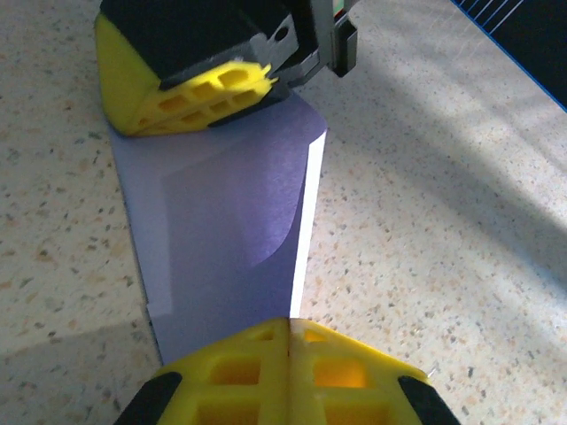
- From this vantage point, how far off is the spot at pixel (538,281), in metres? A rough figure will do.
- ~0.21 m
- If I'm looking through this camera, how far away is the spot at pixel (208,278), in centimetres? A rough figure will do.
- ~12 cm
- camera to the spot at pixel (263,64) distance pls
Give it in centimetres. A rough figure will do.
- ~12 cm
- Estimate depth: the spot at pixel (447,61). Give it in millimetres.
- ~369 mm
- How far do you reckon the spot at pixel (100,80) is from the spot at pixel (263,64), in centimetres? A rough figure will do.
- ~6 cm
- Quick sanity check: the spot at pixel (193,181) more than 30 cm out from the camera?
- No
